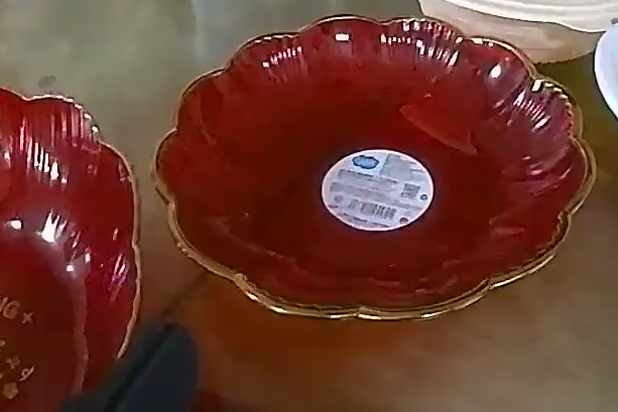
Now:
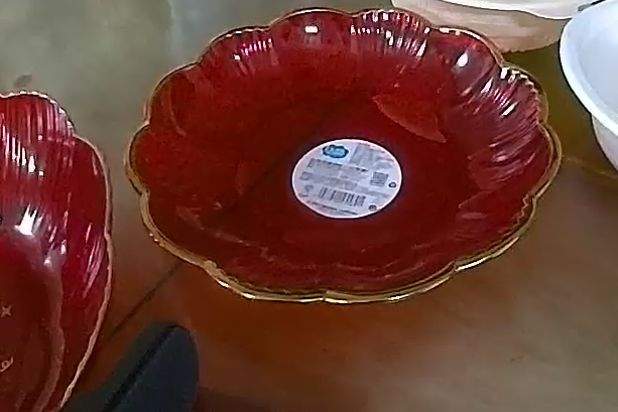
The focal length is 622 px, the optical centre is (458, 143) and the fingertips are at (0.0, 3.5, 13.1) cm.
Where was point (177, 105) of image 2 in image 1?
[206, 112]
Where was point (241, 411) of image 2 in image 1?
out of view
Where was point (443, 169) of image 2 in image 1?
[475, 183]
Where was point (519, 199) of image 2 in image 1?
[554, 216]
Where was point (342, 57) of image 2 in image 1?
[372, 67]
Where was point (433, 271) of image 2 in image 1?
[466, 288]
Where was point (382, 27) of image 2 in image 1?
[413, 37]
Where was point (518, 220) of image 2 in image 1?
[553, 237]
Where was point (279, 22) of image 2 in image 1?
[309, 29]
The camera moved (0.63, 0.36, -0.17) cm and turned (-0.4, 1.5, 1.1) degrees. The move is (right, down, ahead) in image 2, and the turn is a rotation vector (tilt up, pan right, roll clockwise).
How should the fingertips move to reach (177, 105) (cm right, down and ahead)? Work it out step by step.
Same point in image 1: (206, 112)
Lens distortion: too large to triangulate
Depth by eye ≈ 23.1 cm
Right of the camera ≈ -11.2 cm
Down from the camera ≈ -1.5 cm
Offset = (right, down, depth) - fingertips = (-11.2, -1.5, 23.1) - (0.0, 3.5, 13.1) = (-11.2, -5.0, 10.0) cm
Between the fingers? no
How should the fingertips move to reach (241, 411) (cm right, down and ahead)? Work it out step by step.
Same point in image 1: out of view, so can't triangulate
Depth by eye ≈ 18.0 cm
Right of the camera ≈ -7.1 cm
Down from the camera ≈ 8.7 cm
Offset = (right, down, depth) - fingertips = (-7.1, 8.7, 18.0) - (0.0, 3.5, 13.1) = (-7.1, 5.2, 4.9) cm
Between the fingers? no
